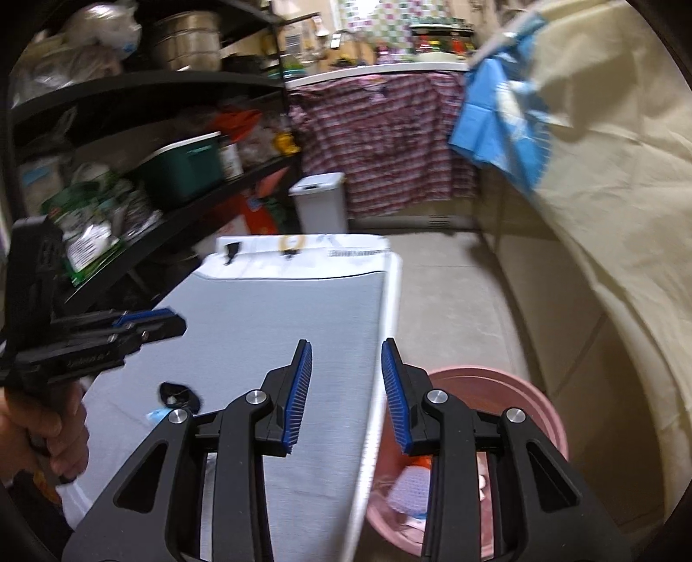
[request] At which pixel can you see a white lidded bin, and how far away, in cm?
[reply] 320,202, 104.8 centimeters
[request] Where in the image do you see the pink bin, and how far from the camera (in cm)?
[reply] 510,402, 28.1 centimeters
